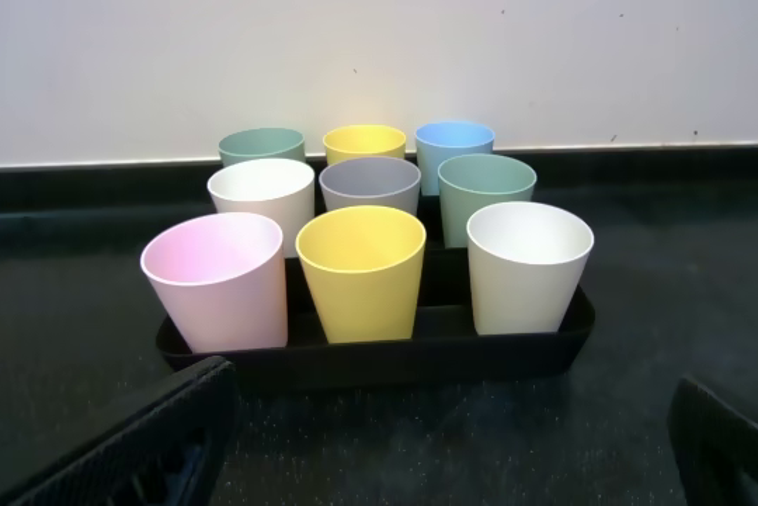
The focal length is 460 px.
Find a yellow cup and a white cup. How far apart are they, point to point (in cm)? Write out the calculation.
Yellow cup: at (360, 243), depth: about 29.9 cm
White cup: at (531, 241), depth: about 29.5 cm
Difference across the image: about 11.1 cm
Depth difference = 29.9 - 29.5 = 0.4 cm
Straight-line distance = sqrt(difference across the image^2 + depth difference^2) = sqrt(11.1^2 + 0.4^2) = 11.1 cm
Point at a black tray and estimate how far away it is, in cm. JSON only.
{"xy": [447, 353], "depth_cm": 27.7}
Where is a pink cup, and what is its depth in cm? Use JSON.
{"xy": [212, 260], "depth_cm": 28.1}
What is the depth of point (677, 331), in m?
0.33
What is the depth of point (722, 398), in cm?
8.0
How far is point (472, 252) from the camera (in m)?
0.27
